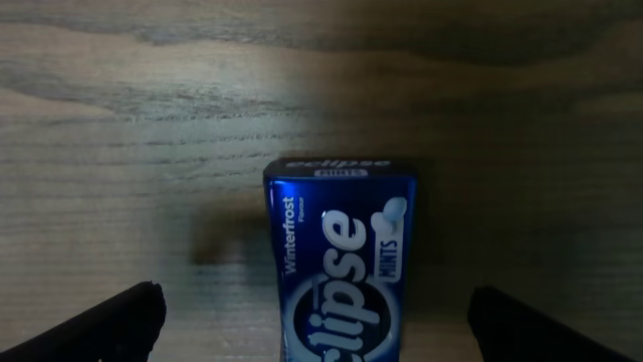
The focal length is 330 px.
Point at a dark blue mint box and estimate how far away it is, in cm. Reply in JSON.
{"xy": [340, 200], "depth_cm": 8.2}
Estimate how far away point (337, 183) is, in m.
0.081
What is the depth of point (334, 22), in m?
0.090
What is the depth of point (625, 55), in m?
0.092
